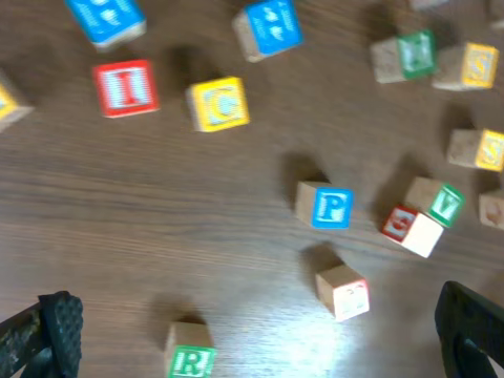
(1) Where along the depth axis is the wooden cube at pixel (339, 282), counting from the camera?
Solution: 28.0 centimetres
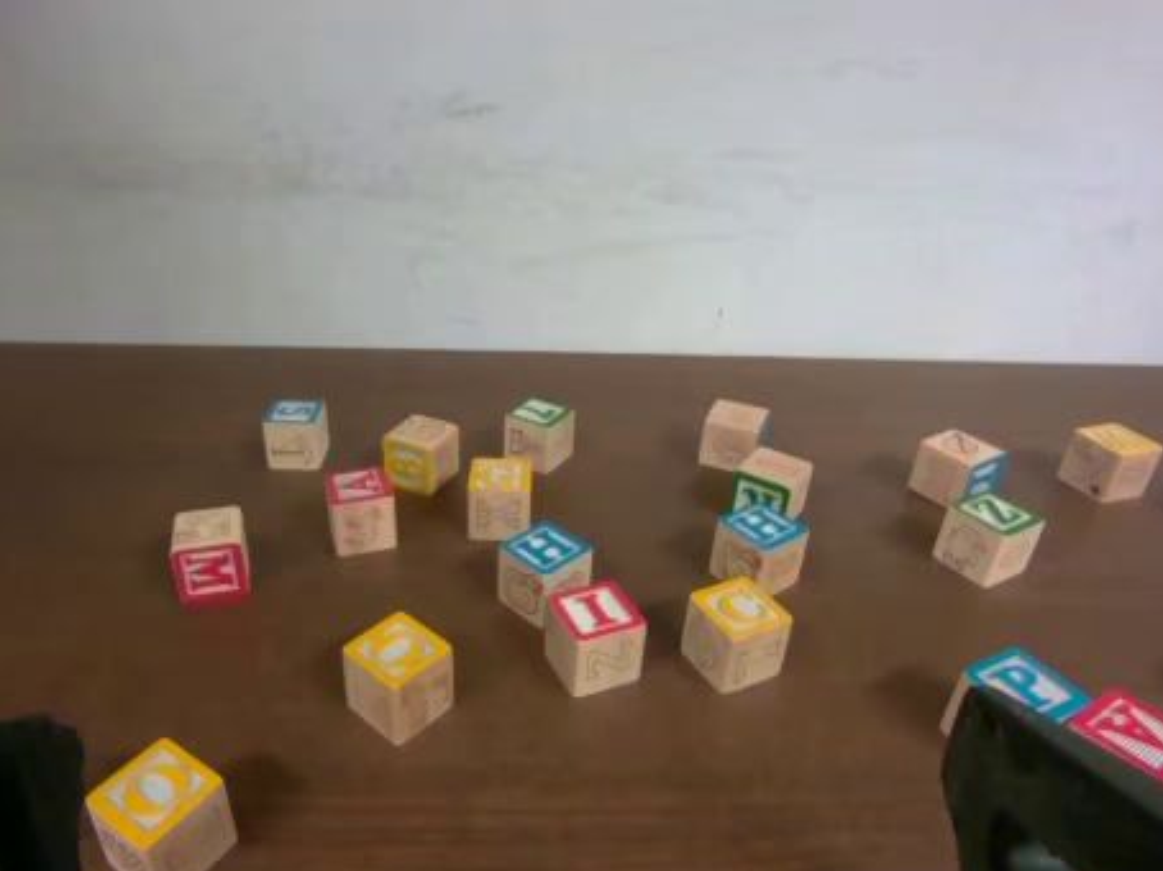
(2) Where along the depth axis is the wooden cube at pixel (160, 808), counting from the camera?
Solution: 24.8 centimetres
